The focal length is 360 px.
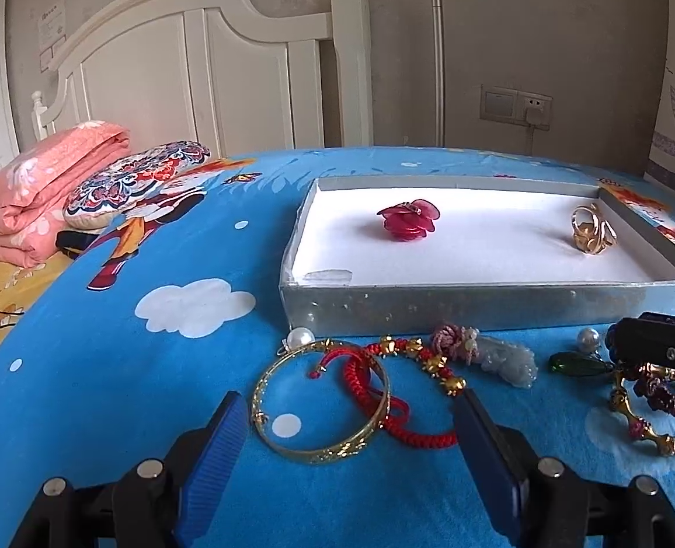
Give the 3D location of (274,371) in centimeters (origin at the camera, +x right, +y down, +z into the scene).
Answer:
(-3.0, 4.6, 16.6)

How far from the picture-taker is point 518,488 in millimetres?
64

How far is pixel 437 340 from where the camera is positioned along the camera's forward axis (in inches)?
6.48

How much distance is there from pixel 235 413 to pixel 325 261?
0.154m

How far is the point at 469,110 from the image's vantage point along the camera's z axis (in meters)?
0.770

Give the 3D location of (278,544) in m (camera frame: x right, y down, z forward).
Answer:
(-0.022, 0.093, 0.098)

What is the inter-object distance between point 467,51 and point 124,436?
91.9 cm

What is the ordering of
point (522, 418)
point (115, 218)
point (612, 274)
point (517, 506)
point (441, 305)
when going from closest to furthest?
point (517, 506)
point (522, 418)
point (441, 305)
point (612, 274)
point (115, 218)

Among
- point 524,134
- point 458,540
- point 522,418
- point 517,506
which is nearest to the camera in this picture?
point 517,506

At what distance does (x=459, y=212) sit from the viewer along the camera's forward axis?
0.984 feet

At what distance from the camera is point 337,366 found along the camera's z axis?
168 millimetres

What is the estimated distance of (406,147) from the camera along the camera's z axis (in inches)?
20.46

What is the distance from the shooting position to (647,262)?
0.223 metres

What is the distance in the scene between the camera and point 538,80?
670mm

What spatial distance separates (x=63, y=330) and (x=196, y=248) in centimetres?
13.1

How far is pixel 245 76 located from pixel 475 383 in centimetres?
95.6

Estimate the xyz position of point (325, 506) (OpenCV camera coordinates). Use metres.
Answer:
(-0.005, 0.083, 0.110)

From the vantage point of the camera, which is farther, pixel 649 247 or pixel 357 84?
pixel 357 84

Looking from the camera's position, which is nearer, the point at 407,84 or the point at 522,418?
the point at 522,418

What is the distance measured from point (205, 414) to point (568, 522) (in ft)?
0.485

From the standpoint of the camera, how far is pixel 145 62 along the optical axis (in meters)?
0.888

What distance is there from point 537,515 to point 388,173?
40.9cm
